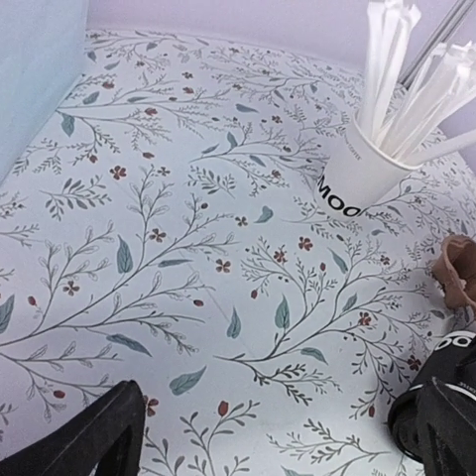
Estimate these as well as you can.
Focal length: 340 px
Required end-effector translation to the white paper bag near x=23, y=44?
205 millimeters left, 143 millimeters up and 169 millimeters forward to get there.
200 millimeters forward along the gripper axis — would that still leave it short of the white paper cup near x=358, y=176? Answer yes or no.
Yes.
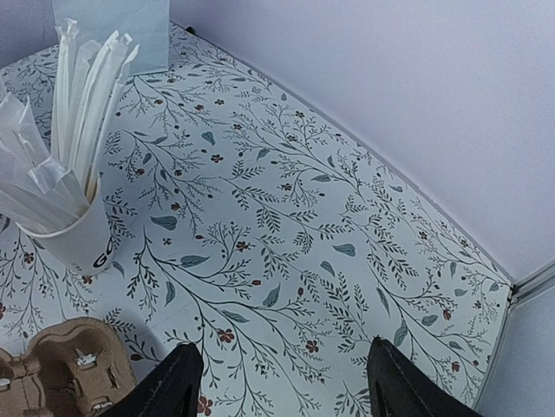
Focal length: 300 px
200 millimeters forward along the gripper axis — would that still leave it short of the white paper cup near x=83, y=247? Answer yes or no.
No.
